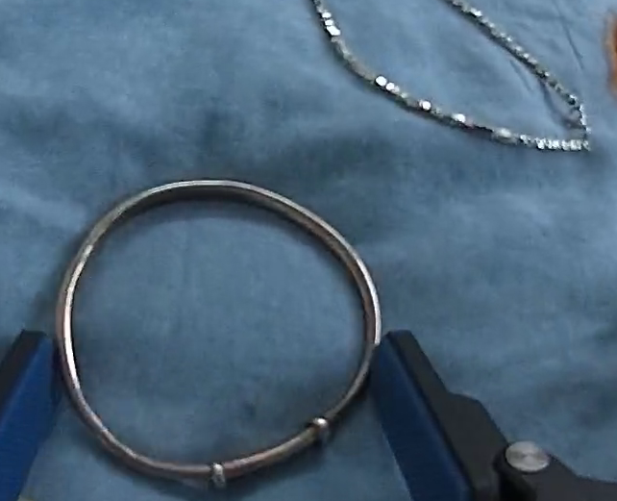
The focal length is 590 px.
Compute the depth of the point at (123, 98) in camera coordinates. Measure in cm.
13.5 cm
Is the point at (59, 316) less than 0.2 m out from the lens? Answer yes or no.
yes
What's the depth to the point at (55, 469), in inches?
3.9 in
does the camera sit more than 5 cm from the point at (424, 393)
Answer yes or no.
yes
